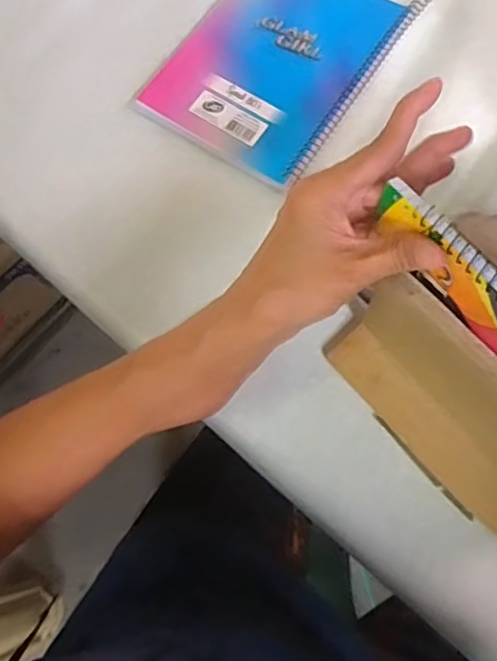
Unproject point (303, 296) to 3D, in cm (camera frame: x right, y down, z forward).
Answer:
(2.8, -1.8, 30.9)

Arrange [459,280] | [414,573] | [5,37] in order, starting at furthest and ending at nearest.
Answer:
[5,37], [414,573], [459,280]

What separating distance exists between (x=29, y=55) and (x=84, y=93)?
6.7 centimetres

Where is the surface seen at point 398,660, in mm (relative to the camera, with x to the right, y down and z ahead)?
(127, 274, 538)

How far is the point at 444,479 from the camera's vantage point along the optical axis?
1.334 ft

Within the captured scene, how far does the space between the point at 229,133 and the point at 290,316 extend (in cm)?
22.9

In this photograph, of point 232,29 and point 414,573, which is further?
point 232,29

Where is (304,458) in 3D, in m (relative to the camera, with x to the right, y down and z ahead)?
(0.038, 0.084, 0.420)

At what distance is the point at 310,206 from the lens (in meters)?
0.305

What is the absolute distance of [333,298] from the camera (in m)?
0.308

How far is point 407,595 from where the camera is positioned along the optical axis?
1.341ft

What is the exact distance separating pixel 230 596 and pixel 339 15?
0.492m

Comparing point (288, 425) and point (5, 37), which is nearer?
point (288, 425)

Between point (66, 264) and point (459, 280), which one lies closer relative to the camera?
point (459, 280)

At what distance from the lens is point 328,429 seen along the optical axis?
1.386ft

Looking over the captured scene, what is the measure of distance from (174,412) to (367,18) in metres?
0.375

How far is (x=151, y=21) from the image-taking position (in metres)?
0.520

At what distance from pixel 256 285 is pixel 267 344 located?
0.034 m

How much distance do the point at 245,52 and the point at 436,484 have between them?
37.1cm

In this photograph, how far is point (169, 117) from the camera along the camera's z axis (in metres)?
0.495

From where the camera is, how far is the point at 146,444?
1.252m

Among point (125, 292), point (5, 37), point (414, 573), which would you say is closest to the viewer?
point (414, 573)

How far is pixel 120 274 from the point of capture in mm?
471
